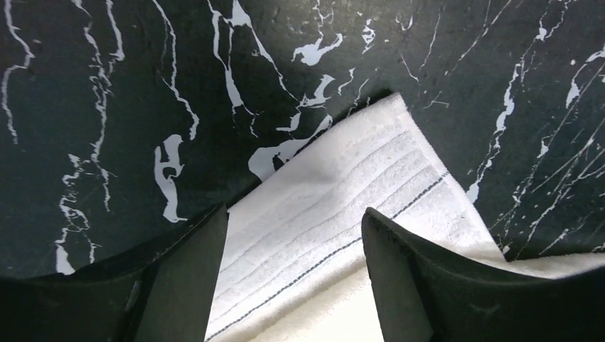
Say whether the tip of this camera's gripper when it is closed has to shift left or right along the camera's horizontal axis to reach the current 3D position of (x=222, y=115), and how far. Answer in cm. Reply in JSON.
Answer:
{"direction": "left", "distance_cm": 3.2}

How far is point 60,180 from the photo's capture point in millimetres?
147

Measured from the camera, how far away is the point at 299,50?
0.134 meters

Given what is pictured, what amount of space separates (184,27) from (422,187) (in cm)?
14.9

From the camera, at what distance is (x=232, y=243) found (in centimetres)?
18.1

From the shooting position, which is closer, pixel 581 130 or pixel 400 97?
pixel 400 97

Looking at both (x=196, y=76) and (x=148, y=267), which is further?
(x=196, y=76)

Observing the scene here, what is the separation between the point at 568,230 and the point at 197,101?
0.890 ft

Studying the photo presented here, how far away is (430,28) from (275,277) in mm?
165

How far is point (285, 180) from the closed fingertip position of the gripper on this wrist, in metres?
0.022

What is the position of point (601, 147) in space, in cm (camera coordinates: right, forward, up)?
(19.0, 19.0, 1.6)

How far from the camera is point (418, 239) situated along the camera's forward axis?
0.334 ft

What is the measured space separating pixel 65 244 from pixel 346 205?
0.156 meters

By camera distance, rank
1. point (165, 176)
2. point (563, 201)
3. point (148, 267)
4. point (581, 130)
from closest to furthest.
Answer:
point (148, 267), point (165, 176), point (581, 130), point (563, 201)

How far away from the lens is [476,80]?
0.155 meters

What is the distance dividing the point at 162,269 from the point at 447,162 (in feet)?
0.521

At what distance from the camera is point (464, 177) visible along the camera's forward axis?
184mm

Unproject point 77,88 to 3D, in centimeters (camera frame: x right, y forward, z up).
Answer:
(-9.2, 12.8, 3.6)

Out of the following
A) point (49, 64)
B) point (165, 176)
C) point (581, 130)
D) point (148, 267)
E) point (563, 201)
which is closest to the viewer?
point (148, 267)

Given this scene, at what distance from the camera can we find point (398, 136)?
0.530ft

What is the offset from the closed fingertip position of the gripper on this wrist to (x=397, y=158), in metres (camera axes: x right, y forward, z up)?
(0.057, 0.020, 0.027)

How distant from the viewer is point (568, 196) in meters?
0.207

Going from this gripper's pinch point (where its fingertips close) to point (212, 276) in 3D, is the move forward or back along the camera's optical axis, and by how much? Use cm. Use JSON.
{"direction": "back", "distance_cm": 2.1}

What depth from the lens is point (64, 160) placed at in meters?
0.142

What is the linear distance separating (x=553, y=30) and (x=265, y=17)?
5.49 inches

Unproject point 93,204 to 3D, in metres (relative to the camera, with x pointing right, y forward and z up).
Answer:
(-0.104, 0.156, -0.015)
